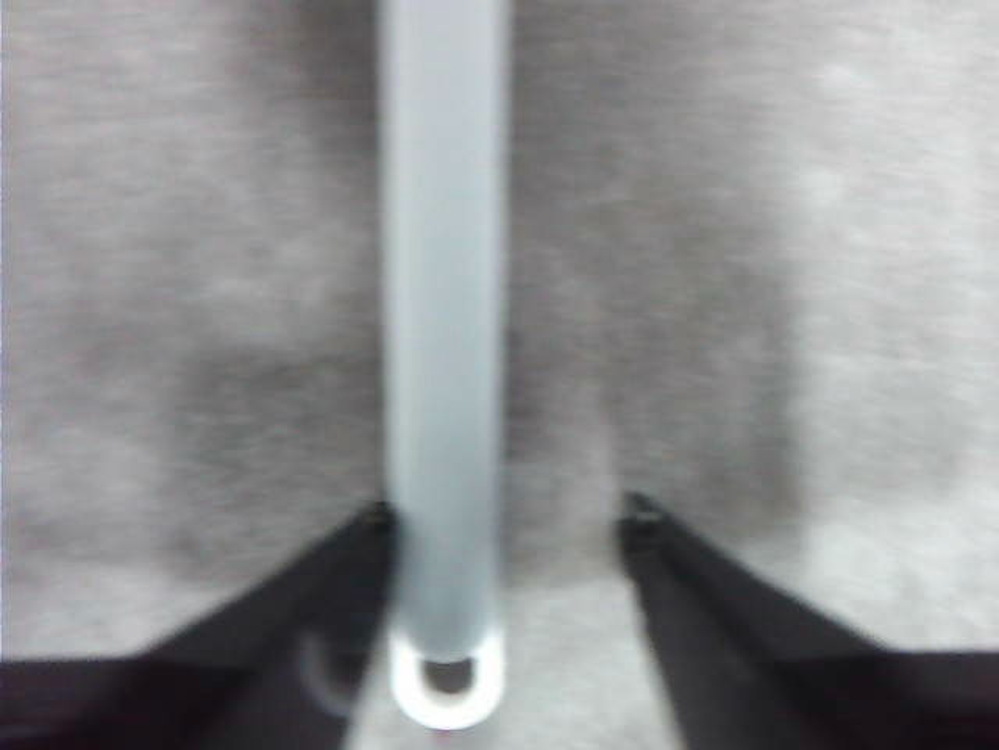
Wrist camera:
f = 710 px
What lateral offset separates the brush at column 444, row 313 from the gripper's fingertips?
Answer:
left 11 millimeters
